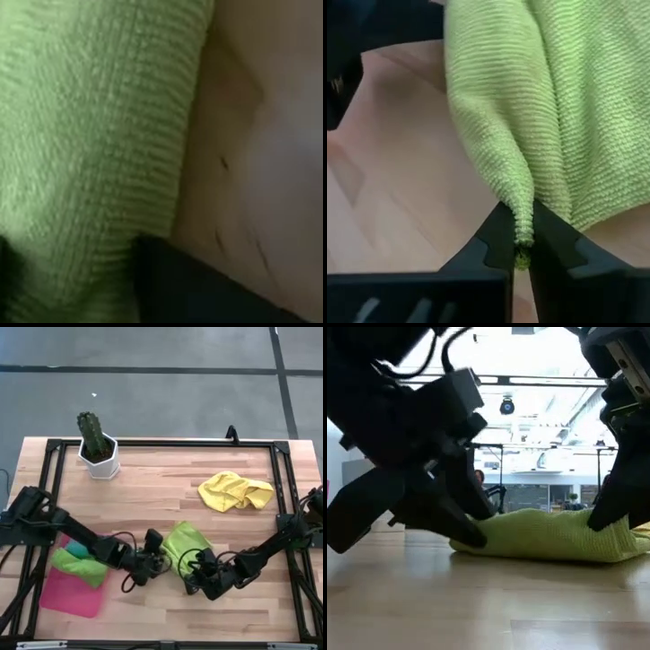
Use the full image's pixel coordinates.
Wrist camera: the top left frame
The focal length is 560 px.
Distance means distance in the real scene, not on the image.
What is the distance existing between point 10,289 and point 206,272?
36 mm

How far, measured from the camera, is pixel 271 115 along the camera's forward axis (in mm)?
121

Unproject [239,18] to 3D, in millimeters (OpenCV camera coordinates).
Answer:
(16, -31, 128)

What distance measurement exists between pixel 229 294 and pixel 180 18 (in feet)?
0.188

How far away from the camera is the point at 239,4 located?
0.128 m

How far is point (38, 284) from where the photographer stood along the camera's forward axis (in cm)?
9.9

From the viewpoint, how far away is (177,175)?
0.375 feet

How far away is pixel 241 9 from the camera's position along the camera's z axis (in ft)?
0.421

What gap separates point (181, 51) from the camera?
114mm

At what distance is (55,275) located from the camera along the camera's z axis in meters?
0.099

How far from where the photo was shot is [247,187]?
12.0cm

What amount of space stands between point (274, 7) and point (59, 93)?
0.050 meters

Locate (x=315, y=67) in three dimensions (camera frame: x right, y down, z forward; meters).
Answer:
(0.029, -0.019, 0.120)

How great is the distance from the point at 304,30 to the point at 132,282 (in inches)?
2.44

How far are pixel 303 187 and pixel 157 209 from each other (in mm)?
28

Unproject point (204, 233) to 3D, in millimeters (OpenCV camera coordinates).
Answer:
(8, 15, 121)

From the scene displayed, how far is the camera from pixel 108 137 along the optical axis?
0.344 feet

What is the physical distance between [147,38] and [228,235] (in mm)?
43

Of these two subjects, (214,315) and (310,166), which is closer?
(214,315)
